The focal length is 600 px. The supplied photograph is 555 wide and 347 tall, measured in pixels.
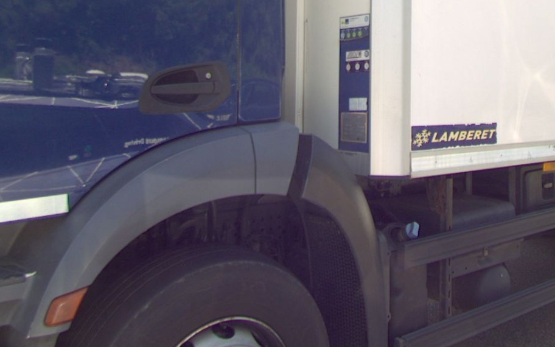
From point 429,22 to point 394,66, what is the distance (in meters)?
0.25

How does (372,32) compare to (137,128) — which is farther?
(372,32)

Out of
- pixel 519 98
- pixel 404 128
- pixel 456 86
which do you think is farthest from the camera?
pixel 519 98

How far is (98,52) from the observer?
1795mm

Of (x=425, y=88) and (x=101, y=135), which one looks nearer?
(x=101, y=135)

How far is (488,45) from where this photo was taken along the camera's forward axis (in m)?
2.60

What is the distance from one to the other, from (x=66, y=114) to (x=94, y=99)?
0.08m

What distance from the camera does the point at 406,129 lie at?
92.9 inches

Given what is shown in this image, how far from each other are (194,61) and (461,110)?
1.22 m

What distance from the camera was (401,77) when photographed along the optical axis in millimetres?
2360

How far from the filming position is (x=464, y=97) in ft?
8.39

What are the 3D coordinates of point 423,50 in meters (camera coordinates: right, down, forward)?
(0.59, -0.48, 2.37)

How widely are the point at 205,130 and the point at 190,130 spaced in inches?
2.3

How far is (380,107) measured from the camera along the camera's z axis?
8.10 ft

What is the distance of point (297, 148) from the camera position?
2943 millimetres

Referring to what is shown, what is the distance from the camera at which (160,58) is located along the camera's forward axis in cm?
186

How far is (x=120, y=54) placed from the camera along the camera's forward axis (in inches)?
72.7

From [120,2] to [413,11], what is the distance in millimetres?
1142

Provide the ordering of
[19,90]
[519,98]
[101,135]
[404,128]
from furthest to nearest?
1. [519,98]
2. [404,128]
3. [101,135]
4. [19,90]

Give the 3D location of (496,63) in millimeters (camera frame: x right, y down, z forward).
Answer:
(1015, -482, 2663)

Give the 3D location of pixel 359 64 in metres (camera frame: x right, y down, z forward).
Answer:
(0.36, -0.46, 2.61)

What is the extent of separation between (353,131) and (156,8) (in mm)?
1174

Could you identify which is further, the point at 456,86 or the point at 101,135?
the point at 456,86
